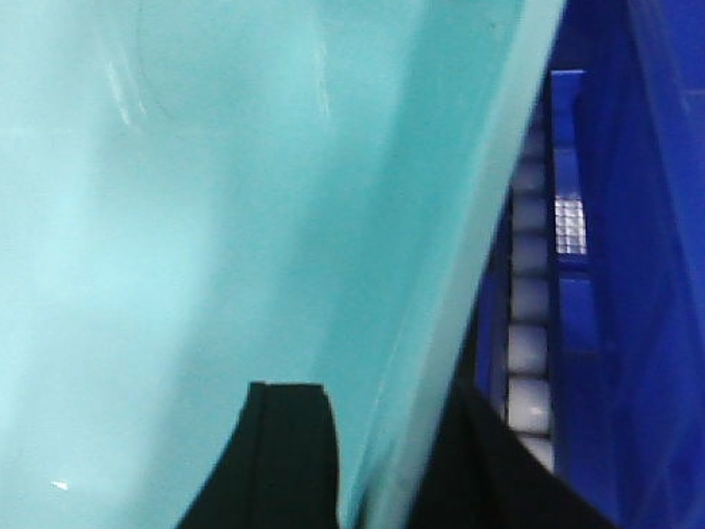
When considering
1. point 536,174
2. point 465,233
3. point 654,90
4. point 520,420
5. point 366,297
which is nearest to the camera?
point 465,233

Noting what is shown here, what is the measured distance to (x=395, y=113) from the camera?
20.0cm

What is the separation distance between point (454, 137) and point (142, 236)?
0.092 meters

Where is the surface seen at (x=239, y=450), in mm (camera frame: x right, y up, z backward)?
(-15, -25, -95)

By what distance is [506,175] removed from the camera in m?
0.105

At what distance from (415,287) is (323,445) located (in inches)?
3.97

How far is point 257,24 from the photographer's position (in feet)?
0.646

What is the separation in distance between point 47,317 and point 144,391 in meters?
0.034

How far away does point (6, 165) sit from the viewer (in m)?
0.206

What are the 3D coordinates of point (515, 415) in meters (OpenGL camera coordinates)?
(0.095, -0.088, -0.414)

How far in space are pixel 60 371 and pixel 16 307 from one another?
0.022 meters

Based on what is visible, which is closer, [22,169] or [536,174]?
[22,169]

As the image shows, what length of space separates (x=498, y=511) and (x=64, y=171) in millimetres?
169

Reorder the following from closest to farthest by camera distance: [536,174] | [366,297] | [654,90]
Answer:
[366,297], [654,90], [536,174]

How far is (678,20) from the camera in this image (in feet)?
1.706

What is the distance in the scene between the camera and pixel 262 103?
199 millimetres

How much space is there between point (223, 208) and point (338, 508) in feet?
0.408

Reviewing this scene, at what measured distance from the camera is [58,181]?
20.5cm

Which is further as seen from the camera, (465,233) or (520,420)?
(520,420)

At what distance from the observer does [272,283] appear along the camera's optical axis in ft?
0.654

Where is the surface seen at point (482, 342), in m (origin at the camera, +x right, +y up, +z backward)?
(0.079, -0.047, -0.430)

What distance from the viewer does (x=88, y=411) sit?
0.664ft

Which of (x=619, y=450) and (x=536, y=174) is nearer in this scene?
(x=619, y=450)
